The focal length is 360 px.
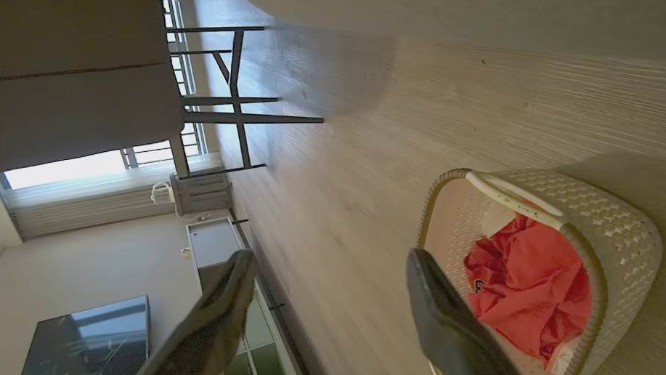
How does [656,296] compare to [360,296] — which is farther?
[360,296]

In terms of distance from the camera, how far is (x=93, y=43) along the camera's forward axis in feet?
2.620

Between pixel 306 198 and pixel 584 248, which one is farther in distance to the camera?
pixel 306 198

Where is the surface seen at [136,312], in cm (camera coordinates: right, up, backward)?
(-143.8, -91.4, -254.4)

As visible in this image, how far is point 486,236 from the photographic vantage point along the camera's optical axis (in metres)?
0.498

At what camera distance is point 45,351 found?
2.265m

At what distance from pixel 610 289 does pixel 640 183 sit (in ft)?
0.486

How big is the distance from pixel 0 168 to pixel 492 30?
3.418 ft

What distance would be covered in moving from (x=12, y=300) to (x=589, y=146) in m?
3.848

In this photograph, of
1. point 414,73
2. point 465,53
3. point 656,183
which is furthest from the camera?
point 414,73

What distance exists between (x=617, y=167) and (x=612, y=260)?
0.456 feet

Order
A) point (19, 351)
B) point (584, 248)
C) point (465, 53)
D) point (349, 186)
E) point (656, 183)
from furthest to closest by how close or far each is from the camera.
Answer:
point (19, 351) → point (349, 186) → point (465, 53) → point (656, 183) → point (584, 248)

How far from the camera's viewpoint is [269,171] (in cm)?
194.9

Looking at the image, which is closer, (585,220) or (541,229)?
(585,220)

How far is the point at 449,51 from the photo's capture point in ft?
1.918

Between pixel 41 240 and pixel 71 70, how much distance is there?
11.954ft

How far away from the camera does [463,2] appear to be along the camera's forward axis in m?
0.165

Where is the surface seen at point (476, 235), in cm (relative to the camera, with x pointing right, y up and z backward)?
(20.1, -6.8, -50.2)

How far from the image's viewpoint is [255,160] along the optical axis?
87.08 inches

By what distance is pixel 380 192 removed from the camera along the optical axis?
0.882m

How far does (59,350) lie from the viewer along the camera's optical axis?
2.271 m

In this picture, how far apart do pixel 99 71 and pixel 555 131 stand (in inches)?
36.33

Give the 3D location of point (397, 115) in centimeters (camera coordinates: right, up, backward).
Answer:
(13.5, 15.2, -75.5)
